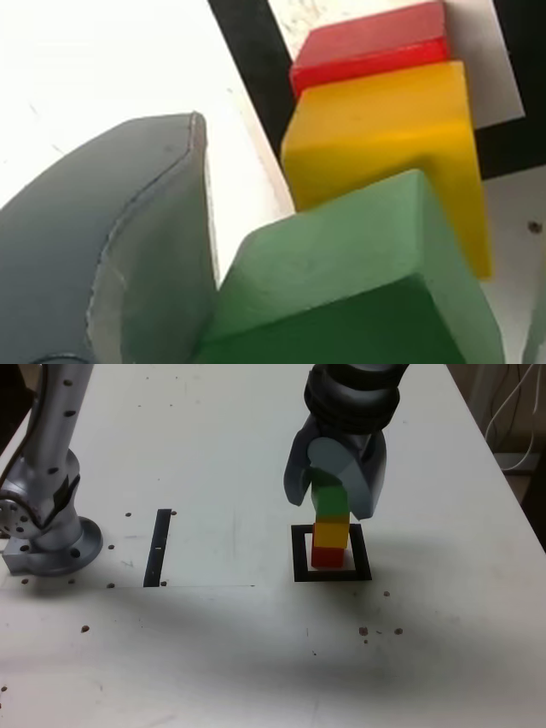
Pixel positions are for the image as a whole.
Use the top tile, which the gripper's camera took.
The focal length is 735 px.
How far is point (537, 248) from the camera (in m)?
0.243
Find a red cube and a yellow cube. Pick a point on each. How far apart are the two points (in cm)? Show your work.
Red cube: at (372, 45), depth ≈ 19.2 cm
Yellow cube: at (383, 132), depth ≈ 15.6 cm
Offset in the image plane ≈ 2.6 cm
Depth offset = 19.2 - 15.6 = 3.6 cm
Straight-line distance = √(offset in the image plane² + depth offset²) = √(2.6² + 3.6²) = 4.4 cm
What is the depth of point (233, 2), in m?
0.230
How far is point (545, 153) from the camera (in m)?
0.227
